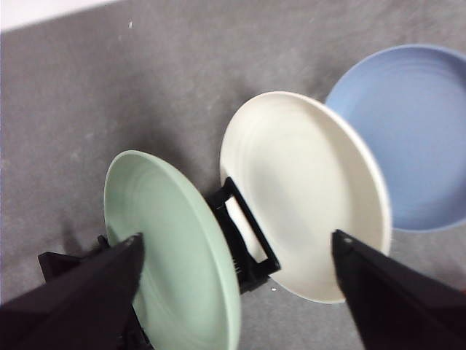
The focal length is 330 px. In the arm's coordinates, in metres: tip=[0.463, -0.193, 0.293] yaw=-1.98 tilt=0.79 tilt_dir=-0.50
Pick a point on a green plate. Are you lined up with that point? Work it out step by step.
Green plate: at (186, 302)
Going straight down, the gripper lands at: (226, 283)
Offset right in the image ~ -0.029 m
Offset up in the image ~ -0.006 m
Image right, in the arm's axes = (cos(yaw), sin(yaw)) = (cos(-1.98), sin(-1.98)) = (-0.398, -0.917)
Image up, in the arm's axes = (-sin(yaw), cos(yaw)) = (0.917, -0.398)
Move = offset right * image right + offset up * image up = -0.029 * (-0.398, -0.917) + (-0.006) * (0.917, -0.398) = (0.006, 0.029) m
Target = tip + move = (0.463, -0.193) + (0.006, 0.029) = (0.469, -0.164) m
Length of the move = sqrt(0.006**2 + 0.029**2) = 0.030 m
Lined up (within 0.02 m)? 0.030 >= 0.02, so no
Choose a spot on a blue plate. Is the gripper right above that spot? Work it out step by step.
Blue plate: at (402, 96)
Going straight down, the gripper lands at: (226, 283)
Offset right in the image ~ 0.197 m
Offset up in the image ~ 0.207 m
Image right, in the arm's axes = (cos(yaw), sin(yaw)) = (cos(-1.98), sin(-1.98)) = (-0.398, -0.917)
Image up, in the arm's axes = (-sin(yaw), cos(yaw)) = (0.917, -0.398)
Move = offset right * image right + offset up * image up = 0.197 * (-0.398, -0.917) + 0.207 * (0.917, -0.398) = (0.111, -0.263) m
Target = tip + move = (0.463, -0.193) + (0.111, -0.263) = (0.574, -0.456) m
Length of the move = sqrt(0.111**2 + (-0.263)**2) = 0.285 m
Lined up (within 0.02 m)? 0.285 >= 0.02, so no
